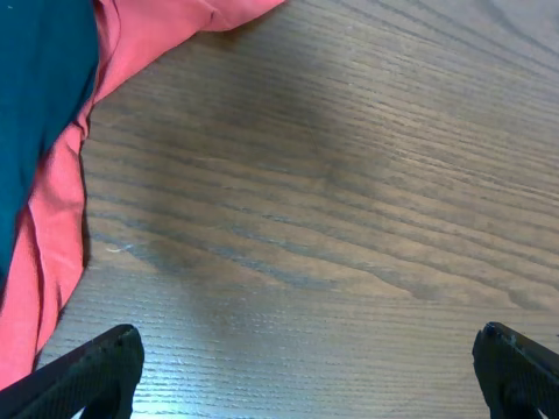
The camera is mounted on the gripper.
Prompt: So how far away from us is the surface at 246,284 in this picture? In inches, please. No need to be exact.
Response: 9in

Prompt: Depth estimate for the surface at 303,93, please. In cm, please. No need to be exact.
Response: 25cm

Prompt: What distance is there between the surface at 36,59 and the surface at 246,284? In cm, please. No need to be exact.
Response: 15cm

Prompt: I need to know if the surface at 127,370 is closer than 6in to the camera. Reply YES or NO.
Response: YES

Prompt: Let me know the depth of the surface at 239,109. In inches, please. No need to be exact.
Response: 9in

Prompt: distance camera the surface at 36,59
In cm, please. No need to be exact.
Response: 19cm

